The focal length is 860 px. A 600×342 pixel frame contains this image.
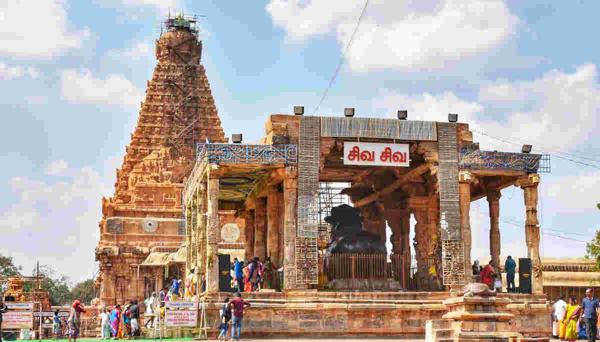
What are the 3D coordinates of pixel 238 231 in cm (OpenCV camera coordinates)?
(-421, 412, 5916)

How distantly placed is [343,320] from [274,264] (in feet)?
19.4

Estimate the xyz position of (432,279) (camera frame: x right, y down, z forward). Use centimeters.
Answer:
(505, 412, 3275)

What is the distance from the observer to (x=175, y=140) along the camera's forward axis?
71625 millimetres

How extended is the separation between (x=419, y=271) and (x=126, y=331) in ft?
40.6

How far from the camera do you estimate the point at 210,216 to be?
94.4 ft

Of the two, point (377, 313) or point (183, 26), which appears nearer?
point (377, 313)

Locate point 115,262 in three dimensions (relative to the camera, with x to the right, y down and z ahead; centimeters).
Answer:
(-1234, 611, 5753)

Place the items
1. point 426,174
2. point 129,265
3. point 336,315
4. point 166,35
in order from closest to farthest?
point 336,315
point 426,174
point 129,265
point 166,35

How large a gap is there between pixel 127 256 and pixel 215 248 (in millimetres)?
30581

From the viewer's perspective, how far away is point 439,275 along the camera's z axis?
31.9 metres

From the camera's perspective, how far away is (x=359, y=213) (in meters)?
36.2

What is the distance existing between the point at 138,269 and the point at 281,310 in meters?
28.6

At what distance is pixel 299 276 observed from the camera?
2867cm

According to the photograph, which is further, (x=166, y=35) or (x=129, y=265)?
(x=166, y=35)

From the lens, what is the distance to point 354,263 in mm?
31266

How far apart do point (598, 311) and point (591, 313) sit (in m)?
1.37

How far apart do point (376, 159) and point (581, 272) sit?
19741 millimetres

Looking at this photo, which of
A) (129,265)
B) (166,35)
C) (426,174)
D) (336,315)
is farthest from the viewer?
(166,35)

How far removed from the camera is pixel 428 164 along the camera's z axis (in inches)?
1213

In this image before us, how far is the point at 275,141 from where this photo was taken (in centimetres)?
2945

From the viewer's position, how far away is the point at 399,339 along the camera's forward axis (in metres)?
28.0
